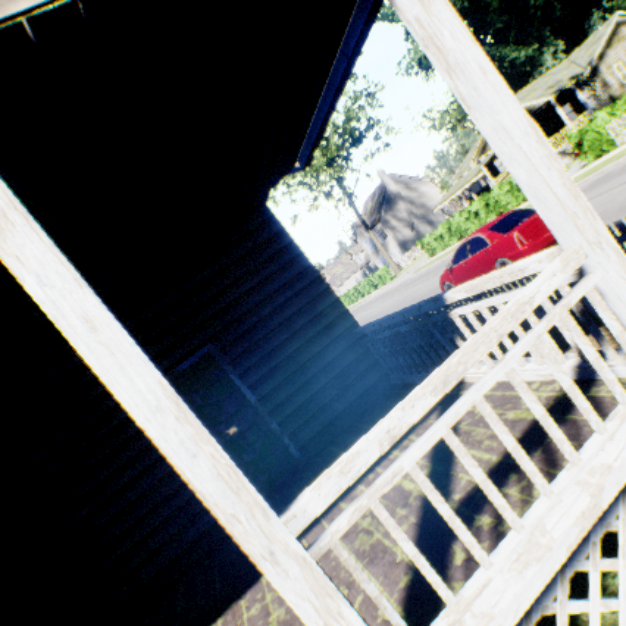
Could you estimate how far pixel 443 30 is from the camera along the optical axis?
2.69 metres

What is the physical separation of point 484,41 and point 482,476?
8409 cm

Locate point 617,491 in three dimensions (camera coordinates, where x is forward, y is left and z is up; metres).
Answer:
(2.57, -1.80, -1.06)

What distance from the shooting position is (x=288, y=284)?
743cm

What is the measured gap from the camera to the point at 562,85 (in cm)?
3300

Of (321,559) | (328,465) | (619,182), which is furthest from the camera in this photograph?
(619,182)

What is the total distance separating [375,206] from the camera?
2653 inches

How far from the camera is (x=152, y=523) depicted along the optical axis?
258 inches

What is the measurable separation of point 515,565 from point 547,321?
4.35 ft

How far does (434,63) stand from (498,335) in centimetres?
171

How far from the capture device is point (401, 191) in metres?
65.1

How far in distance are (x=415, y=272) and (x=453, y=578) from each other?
118ft

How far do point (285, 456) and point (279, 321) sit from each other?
6.66 ft

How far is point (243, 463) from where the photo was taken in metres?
6.94

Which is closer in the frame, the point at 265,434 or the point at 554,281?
the point at 554,281

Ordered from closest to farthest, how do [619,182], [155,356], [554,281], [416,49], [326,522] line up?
[554,281]
[326,522]
[155,356]
[619,182]
[416,49]

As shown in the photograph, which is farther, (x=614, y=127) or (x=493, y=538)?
(x=614, y=127)

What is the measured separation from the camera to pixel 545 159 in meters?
2.71

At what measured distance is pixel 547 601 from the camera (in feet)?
7.83

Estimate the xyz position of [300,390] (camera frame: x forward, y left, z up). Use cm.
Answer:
(721, 15, -118)

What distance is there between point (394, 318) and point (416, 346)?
1.56 feet

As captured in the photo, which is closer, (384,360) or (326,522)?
(326,522)

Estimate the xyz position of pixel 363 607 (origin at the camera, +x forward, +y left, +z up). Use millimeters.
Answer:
(3031, -344, -1934)
